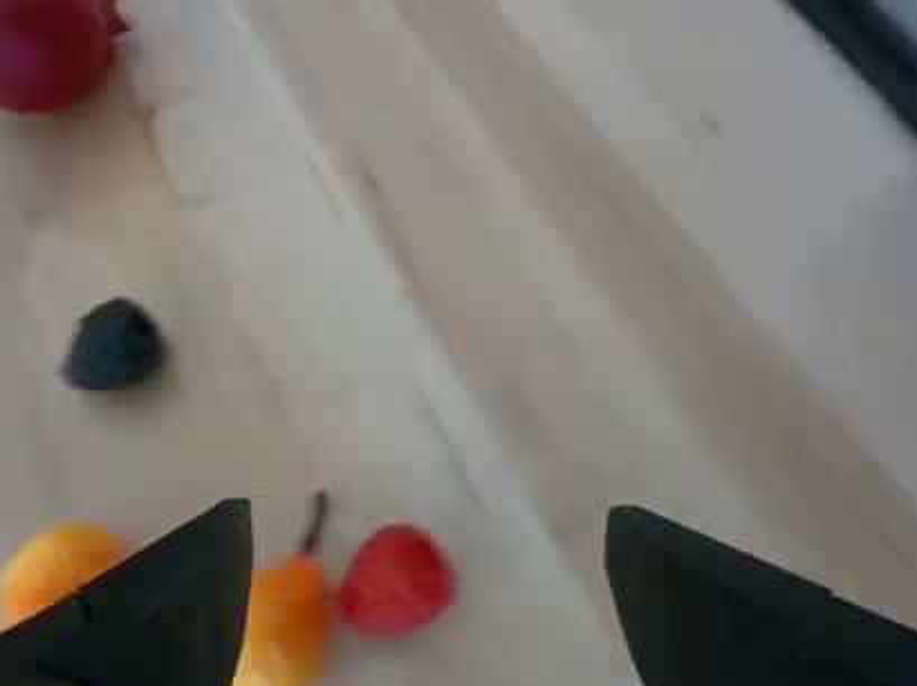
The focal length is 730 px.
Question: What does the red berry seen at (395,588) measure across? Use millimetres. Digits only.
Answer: 26

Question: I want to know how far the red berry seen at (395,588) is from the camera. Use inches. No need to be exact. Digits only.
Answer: 6

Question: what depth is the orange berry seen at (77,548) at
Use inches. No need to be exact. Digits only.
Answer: 6

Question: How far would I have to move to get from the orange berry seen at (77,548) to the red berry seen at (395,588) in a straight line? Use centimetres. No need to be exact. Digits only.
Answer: 7

